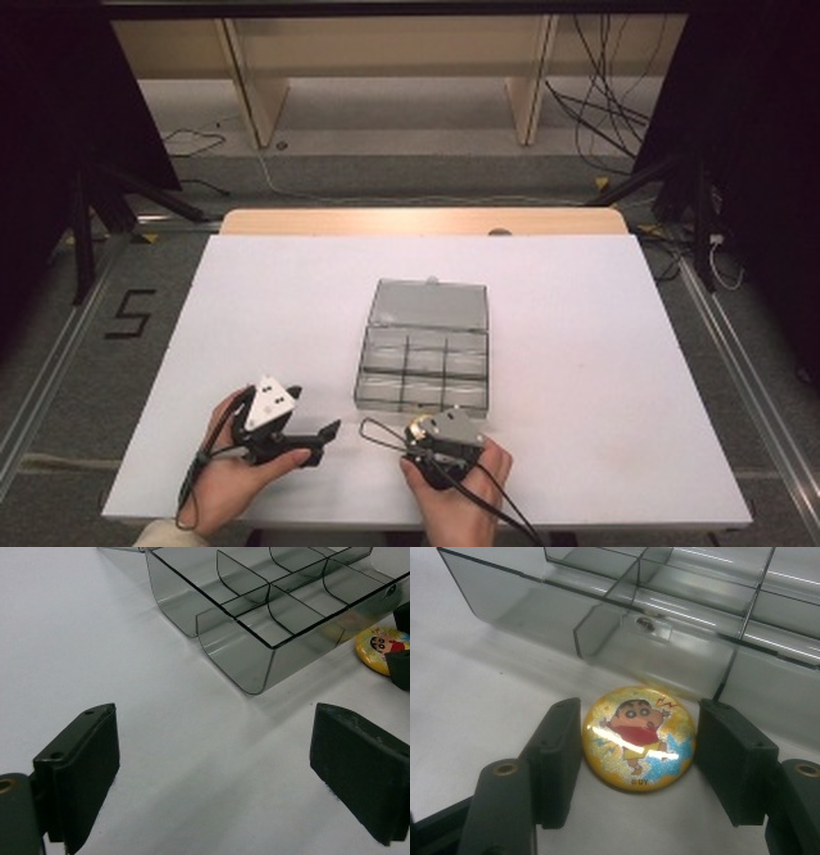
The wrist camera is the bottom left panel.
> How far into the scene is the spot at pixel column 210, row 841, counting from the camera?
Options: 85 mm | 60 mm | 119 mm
119 mm
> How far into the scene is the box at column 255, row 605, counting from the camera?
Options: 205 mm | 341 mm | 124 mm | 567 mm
205 mm
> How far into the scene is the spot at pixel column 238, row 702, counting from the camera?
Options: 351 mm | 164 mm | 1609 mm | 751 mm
164 mm
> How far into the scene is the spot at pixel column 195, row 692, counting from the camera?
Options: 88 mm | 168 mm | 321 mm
168 mm
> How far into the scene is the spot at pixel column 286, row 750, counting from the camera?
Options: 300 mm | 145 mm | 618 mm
145 mm
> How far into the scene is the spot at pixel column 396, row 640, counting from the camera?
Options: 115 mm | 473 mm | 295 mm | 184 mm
184 mm
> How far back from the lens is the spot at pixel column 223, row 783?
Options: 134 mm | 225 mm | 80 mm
134 mm
